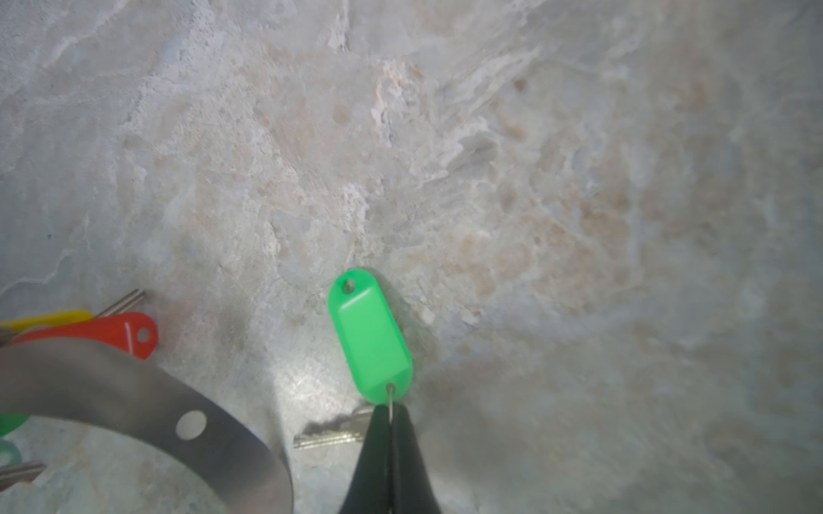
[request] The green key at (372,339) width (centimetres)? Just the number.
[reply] 2.1
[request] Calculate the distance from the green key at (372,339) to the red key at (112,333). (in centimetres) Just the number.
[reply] 10.8
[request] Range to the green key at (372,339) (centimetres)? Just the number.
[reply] 10.3
